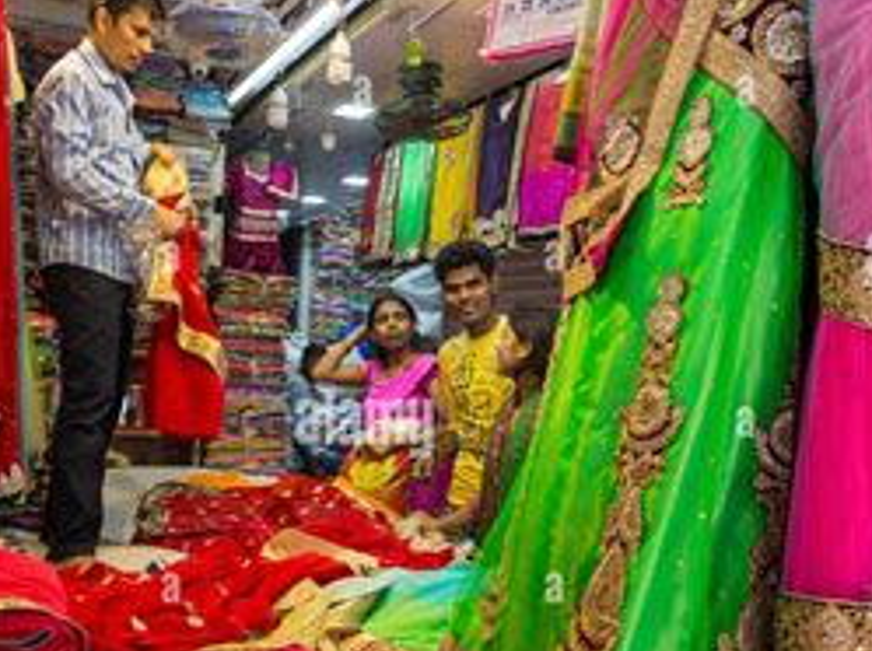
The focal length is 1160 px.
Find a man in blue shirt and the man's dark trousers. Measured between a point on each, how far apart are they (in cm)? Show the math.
Man in blue shirt: pixel (92, 246), depth ≈ 338.7 cm
Man's dark trousers: pixel (85, 400), depth ≈ 342.1 cm
Difference in the image plane ≈ 44.8 cm
Depth difference = 342.1 - 338.7 = 3.4 cm
Straight-line distance = √(difference in the image plane² + depth difference²) = √(44.8² + 3.4²) = 44.9 cm
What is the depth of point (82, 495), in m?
3.486
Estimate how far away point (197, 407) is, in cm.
423.0
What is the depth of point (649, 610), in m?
1.490
